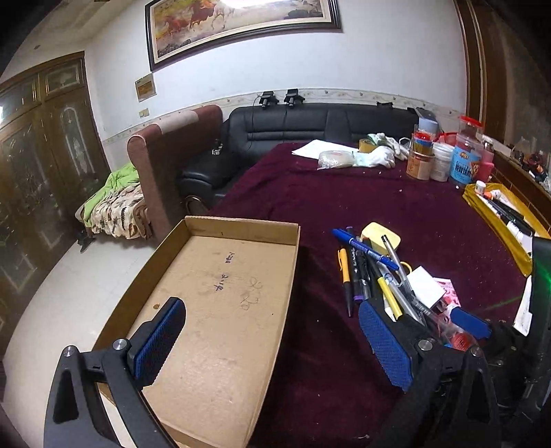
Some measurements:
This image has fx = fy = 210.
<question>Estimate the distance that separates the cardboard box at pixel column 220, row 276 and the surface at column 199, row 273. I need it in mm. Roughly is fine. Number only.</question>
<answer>36</answer>
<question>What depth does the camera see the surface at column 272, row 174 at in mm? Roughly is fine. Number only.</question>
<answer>641</answer>
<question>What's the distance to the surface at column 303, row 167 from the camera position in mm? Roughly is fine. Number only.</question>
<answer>688</answer>
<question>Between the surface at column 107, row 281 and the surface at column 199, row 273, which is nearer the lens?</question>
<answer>surface at column 199, row 273</answer>
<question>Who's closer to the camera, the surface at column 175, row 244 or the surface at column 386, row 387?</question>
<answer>surface at column 386, row 387</answer>
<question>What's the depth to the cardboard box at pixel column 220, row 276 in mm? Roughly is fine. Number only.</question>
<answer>299</answer>
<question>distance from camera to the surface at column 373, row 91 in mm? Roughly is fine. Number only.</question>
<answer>1306</answer>
